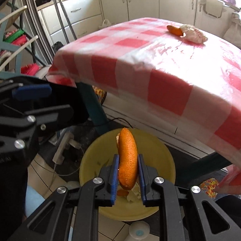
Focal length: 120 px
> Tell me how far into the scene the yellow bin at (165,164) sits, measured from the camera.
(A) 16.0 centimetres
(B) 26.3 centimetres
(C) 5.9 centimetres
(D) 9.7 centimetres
B
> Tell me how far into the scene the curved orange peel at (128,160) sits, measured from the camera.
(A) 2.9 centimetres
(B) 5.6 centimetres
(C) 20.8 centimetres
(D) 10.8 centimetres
D
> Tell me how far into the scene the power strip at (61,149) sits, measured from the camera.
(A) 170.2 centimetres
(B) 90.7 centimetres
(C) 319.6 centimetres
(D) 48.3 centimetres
D
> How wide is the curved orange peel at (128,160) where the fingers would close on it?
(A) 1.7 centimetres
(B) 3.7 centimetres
A
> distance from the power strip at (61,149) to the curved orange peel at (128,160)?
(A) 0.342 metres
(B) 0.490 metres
B
